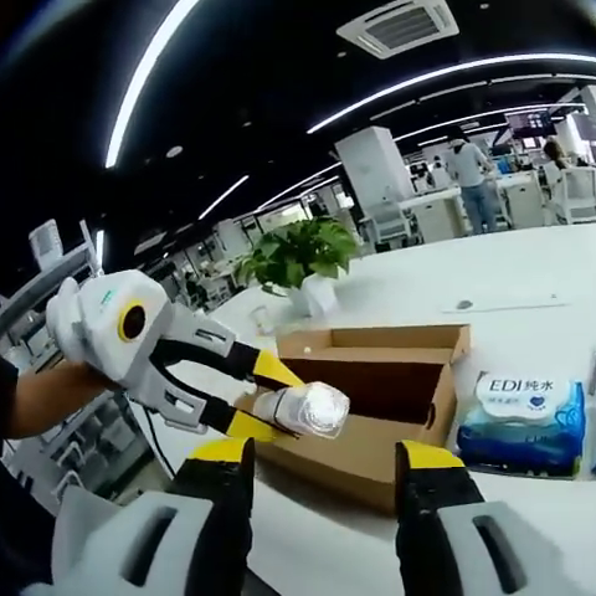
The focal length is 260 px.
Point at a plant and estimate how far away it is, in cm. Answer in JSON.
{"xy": [301, 248], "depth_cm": 71.6}
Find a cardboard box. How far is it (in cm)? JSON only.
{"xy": [394, 375], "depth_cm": 31.9}
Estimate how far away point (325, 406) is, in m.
0.14
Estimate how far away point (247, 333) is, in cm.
95.0
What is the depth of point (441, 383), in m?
0.25
